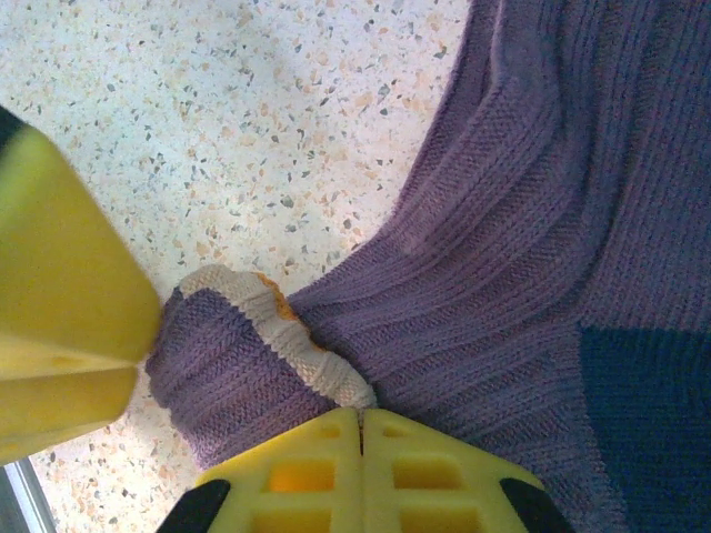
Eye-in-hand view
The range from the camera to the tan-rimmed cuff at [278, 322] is 3.6 inches.
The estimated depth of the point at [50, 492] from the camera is 5.9 inches.
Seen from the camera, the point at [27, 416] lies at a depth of 3.8 inches.
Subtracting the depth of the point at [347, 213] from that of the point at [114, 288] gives -1.7 inches.
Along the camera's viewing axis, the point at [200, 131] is 5.6 inches out.
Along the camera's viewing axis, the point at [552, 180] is 3.3 inches out.
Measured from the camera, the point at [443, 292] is 3.8 inches away.
